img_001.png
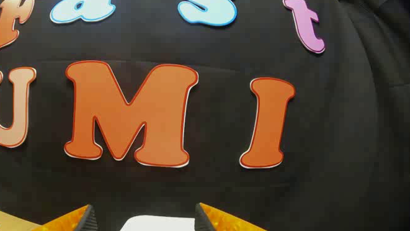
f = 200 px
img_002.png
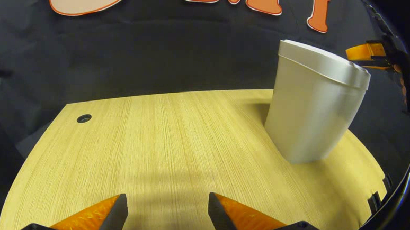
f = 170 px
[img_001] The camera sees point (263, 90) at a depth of 57 centimeters.
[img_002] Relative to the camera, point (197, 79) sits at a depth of 48 centimeters.
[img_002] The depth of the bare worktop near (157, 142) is 32 centimeters.
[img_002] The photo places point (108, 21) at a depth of 30 centimeters.
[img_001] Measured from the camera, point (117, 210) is 49 centimeters away.
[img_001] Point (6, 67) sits 39 centimeters from the camera.
